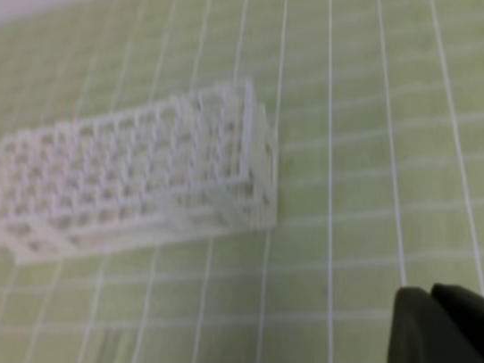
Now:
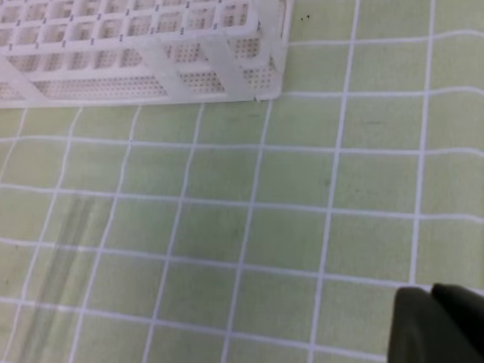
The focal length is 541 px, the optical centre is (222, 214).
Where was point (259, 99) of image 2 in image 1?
[258, 229]
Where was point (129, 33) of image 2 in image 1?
[147, 190]
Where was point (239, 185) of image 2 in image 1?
[249, 302]
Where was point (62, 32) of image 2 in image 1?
[91, 196]
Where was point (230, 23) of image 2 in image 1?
[228, 174]
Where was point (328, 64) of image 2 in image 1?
[312, 196]
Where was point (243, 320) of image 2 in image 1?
out of view
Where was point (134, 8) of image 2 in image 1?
[149, 171]
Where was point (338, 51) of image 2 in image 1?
[320, 185]
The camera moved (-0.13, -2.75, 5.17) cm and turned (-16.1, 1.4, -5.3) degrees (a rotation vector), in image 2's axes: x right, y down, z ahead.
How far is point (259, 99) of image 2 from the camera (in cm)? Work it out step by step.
Same point in image 1: (258, 229)
Lens distortion: small
Corrected for the turn = (258, 229) rotated by (16.1, -1.4, 5.3) degrees = (251, 77)
Shift in y = 77 − 99 = -22 px
Pixels from centre = 77 − 214 = -137 px
Depth = (focal length × move down − pixels from centre × move ahead) ÷ shift = (541 × (-2.75) − (-137) × 5.17) ÷ (-22) = (-1487.75 − (-708.29)) ÷ (-22) = -779.46 ÷ (-22) = 35.4 cm
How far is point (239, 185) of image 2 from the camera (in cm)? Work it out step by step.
Same point in image 1: (249, 302)
Lens distortion: small
Corrected for the turn = (249, 302) rotated by (16.1, -1.4, 5.3) degrees = (234, 151)
Shift in y = 151 − 185 = -34 px
Pixels from centre = 151 − 214 = -63 px
Depth = (focal length × move down − pixels from centre × move ahead) ÷ shift = (541 × (-2.75) − (-63) × 5.17) ÷ (-34) = (-1487.75 − (-325.71)) ÷ (-34) = -1162.04 ÷ (-34) = 34.2 cm
